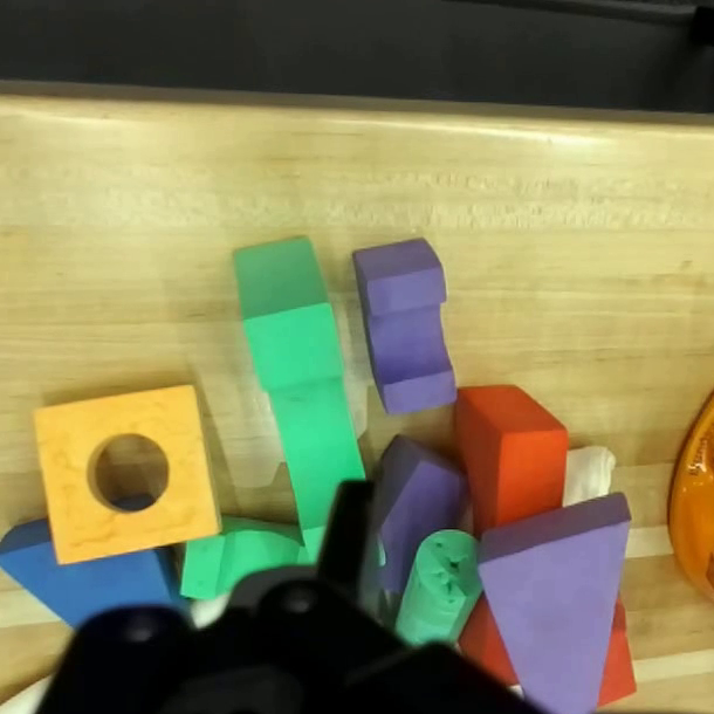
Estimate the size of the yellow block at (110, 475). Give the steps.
Actual size ~ 7.4 cm
Opposite edges: (45, 488), (206, 457)
Size in the image = sqrt((206 - 45)**2 + (488 - 457)**2) = 164 px
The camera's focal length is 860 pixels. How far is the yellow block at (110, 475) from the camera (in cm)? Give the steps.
Distance from the camera = focal length * actual size / size in the image = 860 * 7.4 / 164 = 38.8 cm
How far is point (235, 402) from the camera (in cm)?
44.8
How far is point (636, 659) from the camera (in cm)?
66.1
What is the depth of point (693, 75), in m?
1.491
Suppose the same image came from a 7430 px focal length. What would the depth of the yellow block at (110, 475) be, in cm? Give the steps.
Distance from the camera = focal length * actual size / size in the image = 7430 * 7.4 / 164 = 335.3 cm
